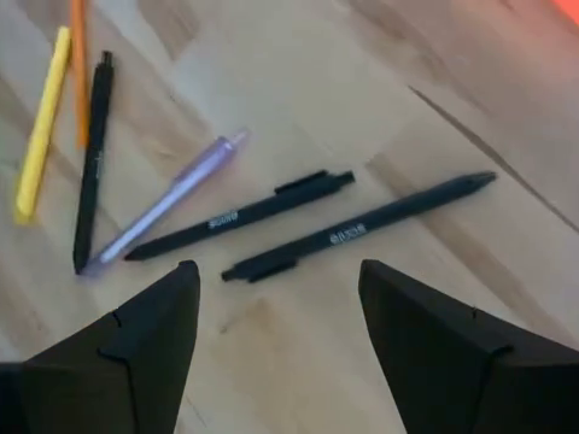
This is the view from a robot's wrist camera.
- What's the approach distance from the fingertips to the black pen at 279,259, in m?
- approx. 0.096 metres
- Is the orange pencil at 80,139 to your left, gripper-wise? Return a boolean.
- true
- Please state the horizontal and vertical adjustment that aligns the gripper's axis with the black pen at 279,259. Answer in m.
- right by 0.005 metres; down by 0.041 metres
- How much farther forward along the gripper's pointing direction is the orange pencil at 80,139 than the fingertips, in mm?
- approx. 166 millimetres
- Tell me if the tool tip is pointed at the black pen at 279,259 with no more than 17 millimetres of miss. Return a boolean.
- false
